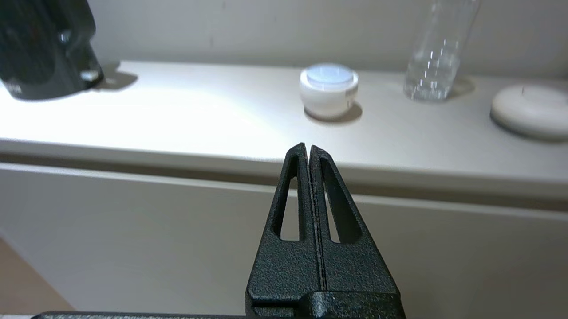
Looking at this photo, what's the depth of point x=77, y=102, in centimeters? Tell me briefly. The camera is separated from point x=77, y=102 by 44.1 centimeters.
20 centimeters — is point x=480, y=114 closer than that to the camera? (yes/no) No.
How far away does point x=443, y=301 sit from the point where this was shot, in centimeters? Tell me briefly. Relative to the camera, point x=443, y=301 sits at a depth of 45.6 centimeters.
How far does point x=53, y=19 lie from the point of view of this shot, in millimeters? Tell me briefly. Point x=53, y=19 is at a depth of 407 millimeters.
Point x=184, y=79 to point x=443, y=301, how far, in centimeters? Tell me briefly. The distance separating point x=184, y=79 and point x=443, y=301 is roughly 56.1 centimeters.
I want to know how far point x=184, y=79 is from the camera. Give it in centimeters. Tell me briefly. Point x=184, y=79 appears at a camera distance of 49.3 centimeters.
